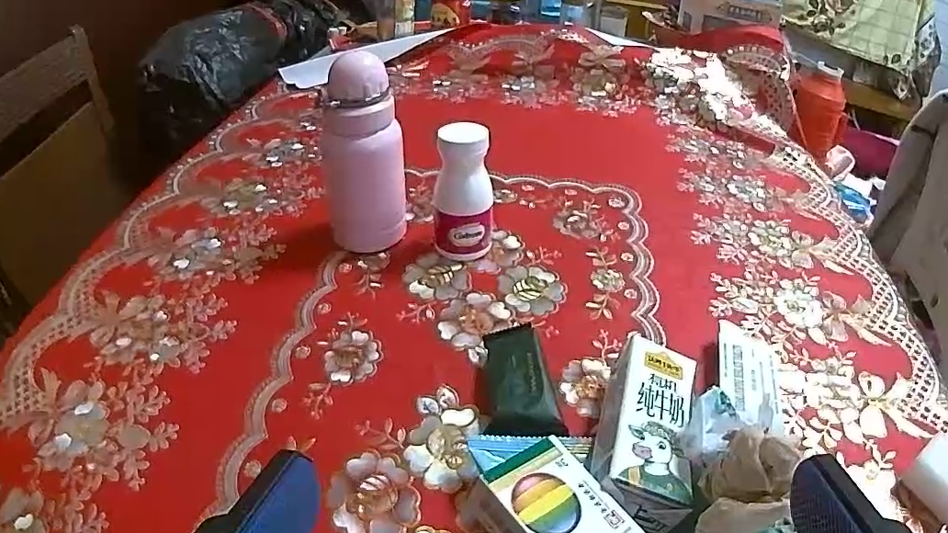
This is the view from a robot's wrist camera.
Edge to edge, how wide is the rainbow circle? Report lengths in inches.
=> around 1.3 inches
